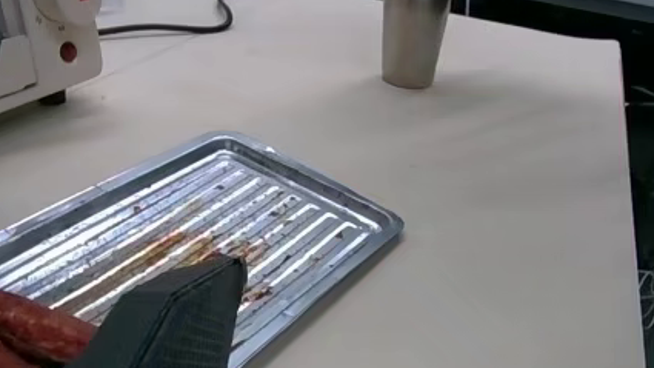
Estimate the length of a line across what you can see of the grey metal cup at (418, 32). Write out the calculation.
Real size ≈ 5.0 cm
Endpoints: (384, 25), (441, 38)
Apparent size = sqrt((441 - 384)^2 + (38 - 25)^2) = 58 px
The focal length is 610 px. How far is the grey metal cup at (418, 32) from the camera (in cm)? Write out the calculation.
Depth = focal length * real size / apparent size = 610 * 5.0 / 58 = 52.6 cm
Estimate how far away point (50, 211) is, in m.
0.30
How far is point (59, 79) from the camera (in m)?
0.39
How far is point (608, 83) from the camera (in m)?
0.60
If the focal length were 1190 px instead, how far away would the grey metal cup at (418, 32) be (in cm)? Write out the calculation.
Depth = focal length * real size / apparent size = 1190 * 5.0 / 58 = 102.6 cm
